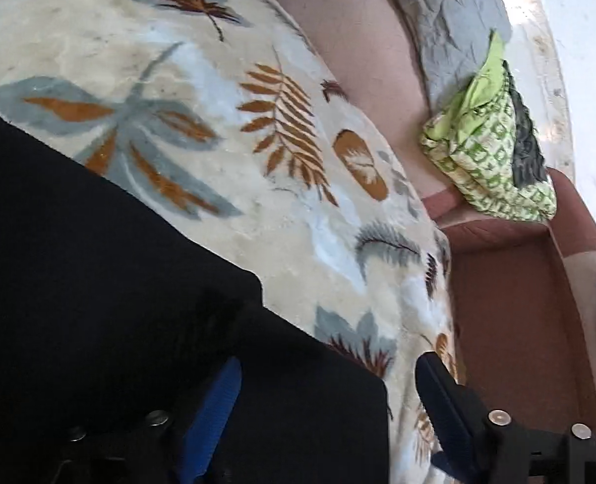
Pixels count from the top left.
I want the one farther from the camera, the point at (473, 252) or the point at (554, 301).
the point at (473, 252)
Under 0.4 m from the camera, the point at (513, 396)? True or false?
false
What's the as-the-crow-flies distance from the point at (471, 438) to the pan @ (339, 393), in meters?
I can't tell, because I don't see any pan.
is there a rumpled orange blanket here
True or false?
false
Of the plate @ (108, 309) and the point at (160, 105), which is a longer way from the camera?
I'd need a view that shows the plate, and this one doesn't.
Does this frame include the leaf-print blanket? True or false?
true
